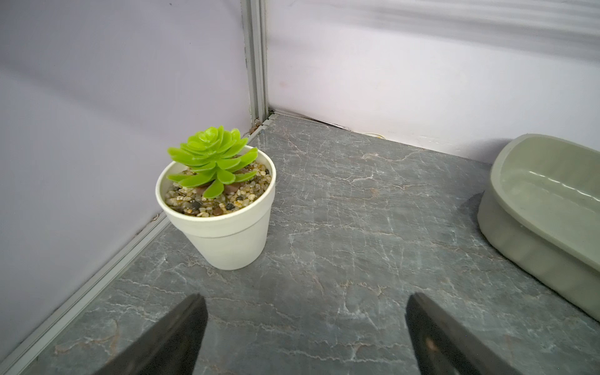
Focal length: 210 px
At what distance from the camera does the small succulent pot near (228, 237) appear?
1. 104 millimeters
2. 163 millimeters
2
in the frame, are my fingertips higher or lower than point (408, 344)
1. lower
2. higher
2
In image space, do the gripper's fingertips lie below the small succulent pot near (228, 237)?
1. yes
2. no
1
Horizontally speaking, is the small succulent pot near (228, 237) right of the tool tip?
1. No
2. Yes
1
